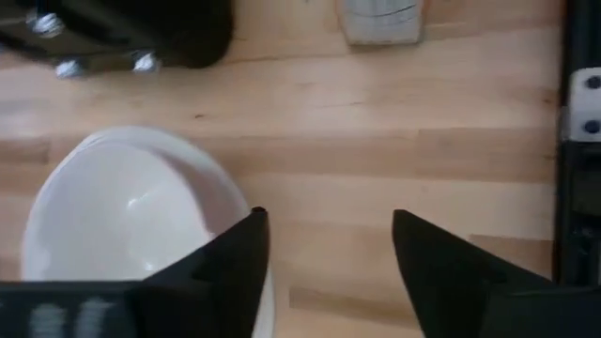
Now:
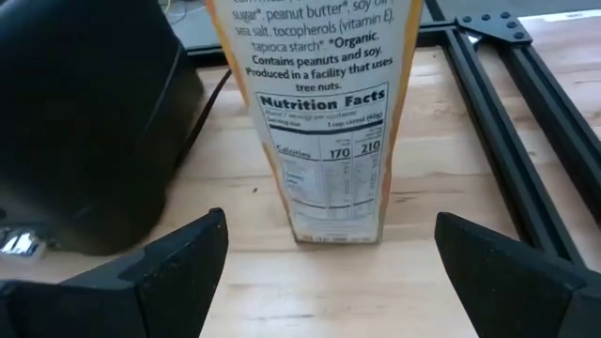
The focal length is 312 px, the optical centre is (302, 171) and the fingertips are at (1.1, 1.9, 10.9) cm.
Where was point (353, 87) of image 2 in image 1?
out of view
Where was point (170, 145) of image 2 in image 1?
out of view
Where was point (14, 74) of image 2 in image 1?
out of view
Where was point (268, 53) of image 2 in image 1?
out of view
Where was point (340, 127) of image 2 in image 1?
out of view
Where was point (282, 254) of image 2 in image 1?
[336, 58]
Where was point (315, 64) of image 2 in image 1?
out of view
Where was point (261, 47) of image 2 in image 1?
out of view
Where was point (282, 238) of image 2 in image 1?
[336, 43]
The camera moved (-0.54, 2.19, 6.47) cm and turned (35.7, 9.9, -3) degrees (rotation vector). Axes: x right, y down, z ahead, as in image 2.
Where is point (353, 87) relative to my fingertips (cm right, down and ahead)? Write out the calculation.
Match in image 1: out of view, so can't triangulate
Depth by eye: about 14.0 cm
Right of the camera = (x - centre x) * depth / focal length = (353 - 302) * 14.0 / 312 = 2.3 cm
Down from the camera = (y - centre y) * depth / focal length = (87 - 171) * 14.0 / 312 = -3.8 cm
Offset = (right, down, depth) - fingertips = (2.3, -3.8, 14.0) - (1.1, 1.9, 10.9) = (1.2, -5.7, 3.1) cm
Would closing now pinch that exact spot? no
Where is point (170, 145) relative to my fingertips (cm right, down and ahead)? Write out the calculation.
Match in image 1: out of view, so can't triangulate
Depth by eye: about 30.4 cm
Right of the camera = (x - centre x) * depth / focal length = (170 - 302) * 30.4 / 312 = -12.9 cm
Down from the camera = (y - centre y) * depth / focal length = (145 - 171) * 30.4 / 312 = -2.5 cm
Offset = (right, down, depth) - fingertips = (-12.9, -2.5, 30.4) - (1.1, 1.9, 10.9) = (-14.0, -4.4, 19.5) cm
Would closing now pinch that exact spot? no
